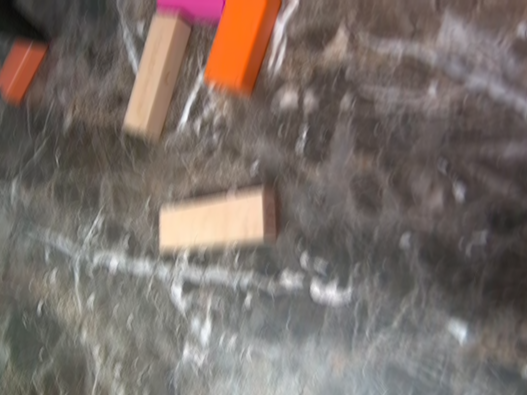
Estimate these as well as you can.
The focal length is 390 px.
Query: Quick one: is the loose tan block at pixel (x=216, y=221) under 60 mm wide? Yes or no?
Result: yes
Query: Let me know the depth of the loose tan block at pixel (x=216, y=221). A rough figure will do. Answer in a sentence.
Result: From where the picture was taken, the loose tan block at pixel (x=216, y=221) is about 221 mm away.
